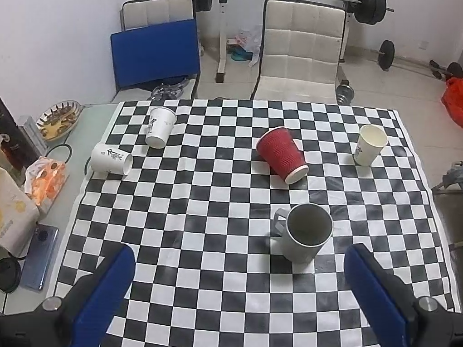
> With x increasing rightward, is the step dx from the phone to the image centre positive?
yes
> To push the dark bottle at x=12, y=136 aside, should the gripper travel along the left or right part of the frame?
left
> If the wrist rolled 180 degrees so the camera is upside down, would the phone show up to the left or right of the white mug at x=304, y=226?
right
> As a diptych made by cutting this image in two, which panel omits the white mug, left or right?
left
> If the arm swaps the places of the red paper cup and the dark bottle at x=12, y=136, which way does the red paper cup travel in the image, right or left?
left
